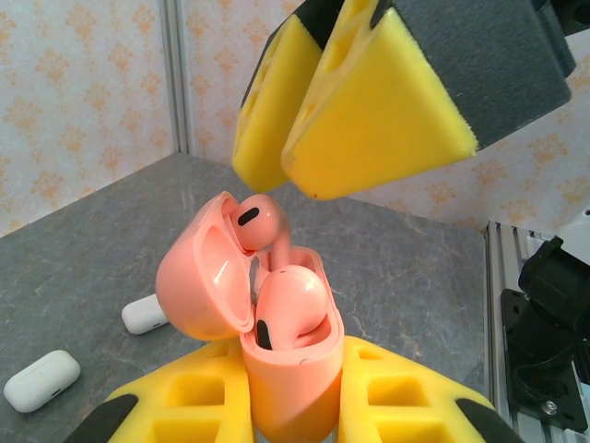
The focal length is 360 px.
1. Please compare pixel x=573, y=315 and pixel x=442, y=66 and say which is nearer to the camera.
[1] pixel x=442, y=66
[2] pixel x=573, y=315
[1]
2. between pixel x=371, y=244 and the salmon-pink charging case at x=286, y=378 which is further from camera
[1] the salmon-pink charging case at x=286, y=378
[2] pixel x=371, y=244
[2]
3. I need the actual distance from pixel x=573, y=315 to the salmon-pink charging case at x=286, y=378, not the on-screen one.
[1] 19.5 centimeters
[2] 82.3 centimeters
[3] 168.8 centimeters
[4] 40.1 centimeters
[4]
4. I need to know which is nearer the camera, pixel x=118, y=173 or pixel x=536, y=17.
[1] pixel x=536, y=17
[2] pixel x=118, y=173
[1]
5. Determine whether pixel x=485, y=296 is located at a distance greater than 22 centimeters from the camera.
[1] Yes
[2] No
[1]
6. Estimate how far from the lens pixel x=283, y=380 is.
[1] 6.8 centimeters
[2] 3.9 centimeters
[1]
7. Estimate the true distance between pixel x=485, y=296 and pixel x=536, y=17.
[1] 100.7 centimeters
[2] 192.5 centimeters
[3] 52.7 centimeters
[3]
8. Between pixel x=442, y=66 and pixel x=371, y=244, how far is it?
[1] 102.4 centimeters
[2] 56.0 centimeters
[2]
